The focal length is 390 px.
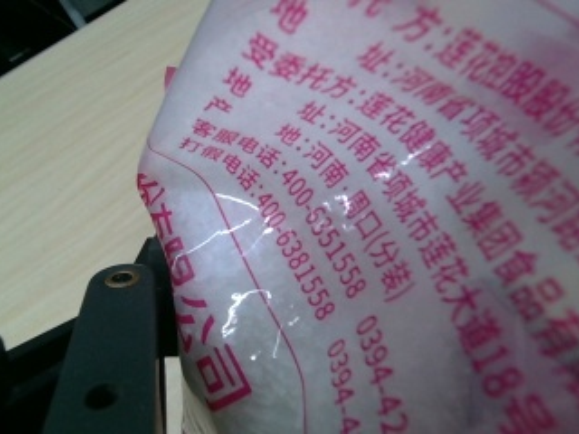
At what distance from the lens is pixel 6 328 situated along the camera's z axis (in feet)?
0.66

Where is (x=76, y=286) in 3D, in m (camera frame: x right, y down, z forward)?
(-0.119, 0.039, 0.209)

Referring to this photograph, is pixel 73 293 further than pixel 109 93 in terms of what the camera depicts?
No

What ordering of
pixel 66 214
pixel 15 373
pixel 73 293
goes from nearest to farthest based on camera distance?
pixel 15 373
pixel 73 293
pixel 66 214

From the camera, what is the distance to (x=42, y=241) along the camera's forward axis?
0.771 feet

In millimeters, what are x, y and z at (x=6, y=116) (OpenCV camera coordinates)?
(-262, -93, 339)

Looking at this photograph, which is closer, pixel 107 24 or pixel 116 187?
pixel 116 187

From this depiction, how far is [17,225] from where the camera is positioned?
25.0 centimetres

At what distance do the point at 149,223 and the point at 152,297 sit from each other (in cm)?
16.3

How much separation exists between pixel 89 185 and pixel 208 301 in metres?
0.22

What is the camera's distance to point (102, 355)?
0.05 metres

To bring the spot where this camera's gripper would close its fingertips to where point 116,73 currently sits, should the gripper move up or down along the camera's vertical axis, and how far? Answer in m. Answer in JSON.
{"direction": "up", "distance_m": 0.130}

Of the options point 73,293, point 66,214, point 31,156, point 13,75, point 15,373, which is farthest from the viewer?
point 13,75

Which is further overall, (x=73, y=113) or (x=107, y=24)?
(x=107, y=24)

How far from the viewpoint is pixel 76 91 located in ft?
1.10

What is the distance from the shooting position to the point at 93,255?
8.61 inches

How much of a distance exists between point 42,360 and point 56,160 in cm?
26.5

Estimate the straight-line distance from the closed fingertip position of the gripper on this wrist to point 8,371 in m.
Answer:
0.07

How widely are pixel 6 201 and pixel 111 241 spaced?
113 millimetres

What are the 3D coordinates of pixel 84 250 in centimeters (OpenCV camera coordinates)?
(-12.2, 2.0, 22.2)

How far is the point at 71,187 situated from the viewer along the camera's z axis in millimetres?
259

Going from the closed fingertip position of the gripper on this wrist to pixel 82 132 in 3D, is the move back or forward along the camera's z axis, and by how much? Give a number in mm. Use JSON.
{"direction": "forward", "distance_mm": 183}

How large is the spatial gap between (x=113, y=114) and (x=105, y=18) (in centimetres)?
19.0

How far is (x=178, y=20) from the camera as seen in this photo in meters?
0.37

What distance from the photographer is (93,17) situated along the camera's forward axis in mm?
1453

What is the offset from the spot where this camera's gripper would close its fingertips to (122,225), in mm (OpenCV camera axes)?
(-100, 3, 116)
